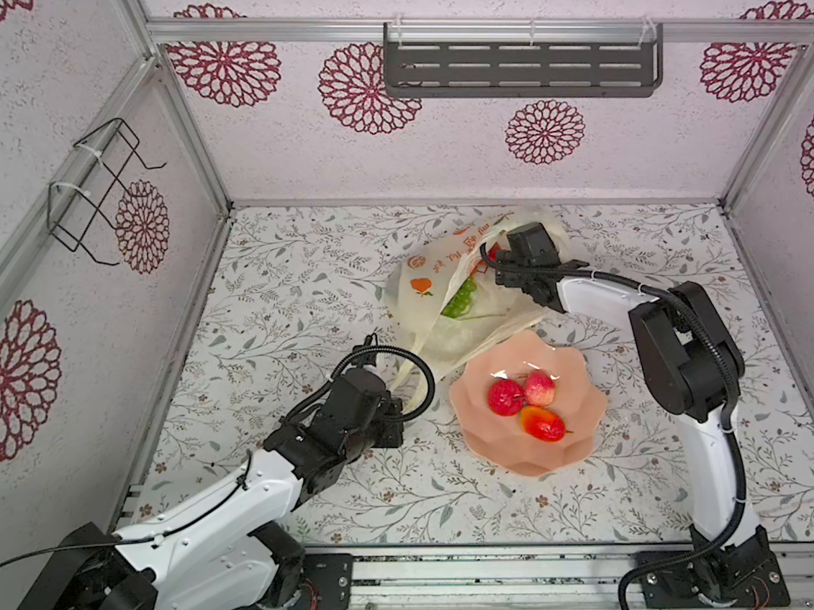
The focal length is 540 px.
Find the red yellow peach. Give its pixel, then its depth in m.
(541, 388), 0.885 m
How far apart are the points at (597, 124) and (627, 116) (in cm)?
6.2
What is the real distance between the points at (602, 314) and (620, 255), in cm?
46.9
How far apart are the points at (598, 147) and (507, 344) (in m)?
0.511
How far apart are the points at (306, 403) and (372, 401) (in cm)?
8.3
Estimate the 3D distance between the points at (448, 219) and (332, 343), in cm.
38.6
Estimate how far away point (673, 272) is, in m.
1.119
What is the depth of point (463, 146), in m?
1.171
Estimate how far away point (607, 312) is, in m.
0.695
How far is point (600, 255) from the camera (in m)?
1.147
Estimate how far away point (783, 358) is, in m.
0.994
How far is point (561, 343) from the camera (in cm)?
101.2
